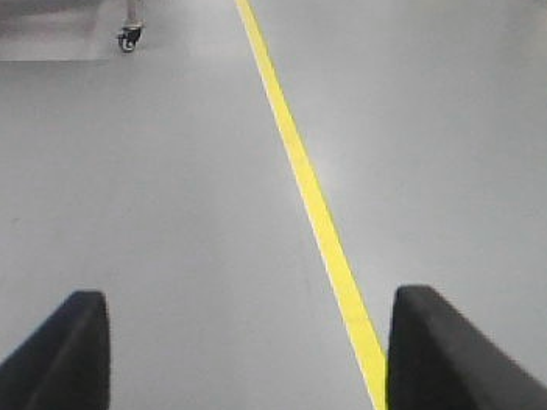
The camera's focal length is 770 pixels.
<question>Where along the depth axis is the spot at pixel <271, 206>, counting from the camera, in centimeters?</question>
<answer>201.6 centimeters</answer>
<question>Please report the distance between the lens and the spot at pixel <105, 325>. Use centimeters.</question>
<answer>11.4 centimeters</answer>
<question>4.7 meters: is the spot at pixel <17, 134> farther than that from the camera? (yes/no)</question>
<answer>no</answer>
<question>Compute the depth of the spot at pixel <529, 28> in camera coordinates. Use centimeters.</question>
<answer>320.1 centimeters</answer>
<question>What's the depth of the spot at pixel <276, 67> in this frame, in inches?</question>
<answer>110.1 inches</answer>
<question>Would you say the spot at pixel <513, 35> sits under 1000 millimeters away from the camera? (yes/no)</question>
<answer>no</answer>
